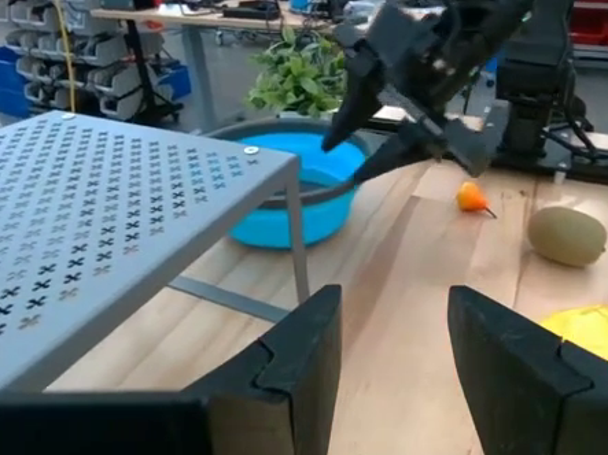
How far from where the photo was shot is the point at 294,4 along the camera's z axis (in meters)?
2.201

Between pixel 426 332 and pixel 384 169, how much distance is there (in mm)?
143

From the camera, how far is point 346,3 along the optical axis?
2145 millimetres

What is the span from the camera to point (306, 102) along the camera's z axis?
0.577m

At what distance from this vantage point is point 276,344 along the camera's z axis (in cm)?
7.4

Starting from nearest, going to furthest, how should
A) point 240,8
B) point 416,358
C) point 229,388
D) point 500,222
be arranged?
1. point 229,388
2. point 416,358
3. point 500,222
4. point 240,8

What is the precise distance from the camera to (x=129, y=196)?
0.258 m

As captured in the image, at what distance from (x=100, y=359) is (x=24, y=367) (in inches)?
8.75

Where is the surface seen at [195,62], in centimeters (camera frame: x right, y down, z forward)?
(-67.5, -104.9, 292.3)

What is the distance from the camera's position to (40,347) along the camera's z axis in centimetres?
16.8

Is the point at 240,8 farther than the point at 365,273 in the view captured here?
Yes

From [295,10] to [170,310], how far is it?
2087 mm

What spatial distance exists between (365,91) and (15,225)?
27.6 centimetres

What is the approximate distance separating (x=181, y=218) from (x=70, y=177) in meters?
0.094

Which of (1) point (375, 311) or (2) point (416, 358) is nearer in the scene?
(2) point (416, 358)

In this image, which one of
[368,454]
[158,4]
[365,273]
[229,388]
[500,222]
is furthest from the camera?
[158,4]

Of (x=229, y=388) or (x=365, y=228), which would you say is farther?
(x=365, y=228)

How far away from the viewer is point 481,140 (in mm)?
328

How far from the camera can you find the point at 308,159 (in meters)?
0.543

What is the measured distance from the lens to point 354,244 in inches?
18.34

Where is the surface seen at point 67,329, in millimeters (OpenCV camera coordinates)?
(-86, 38, 175)

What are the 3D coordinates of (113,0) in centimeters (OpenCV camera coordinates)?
(-99.4, -119.9, 247.8)

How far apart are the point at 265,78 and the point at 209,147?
0.321 metres
